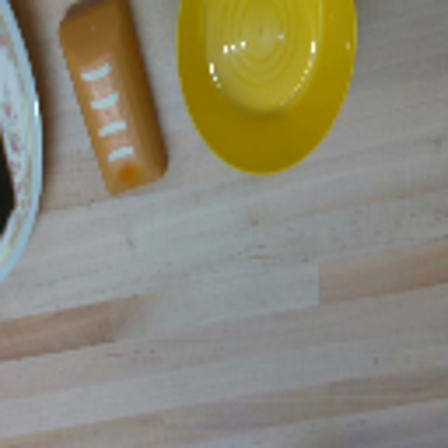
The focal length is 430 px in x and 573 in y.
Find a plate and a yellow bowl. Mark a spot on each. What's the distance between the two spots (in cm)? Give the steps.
Plate: at (22, 127), depth ≈ 33.3 cm
Yellow bowl: at (264, 82), depth ≈ 34.0 cm
Difference across the image ≈ 18.7 cm
Depth difference = 34.0 − 33.3 = 0.7 cm
Distance = √(difference across the image² + depth difference²) = √(18.7² + 0.7²) = 18.7 cm
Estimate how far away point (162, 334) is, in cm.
42.0
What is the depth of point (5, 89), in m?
0.33
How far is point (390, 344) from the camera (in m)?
0.43
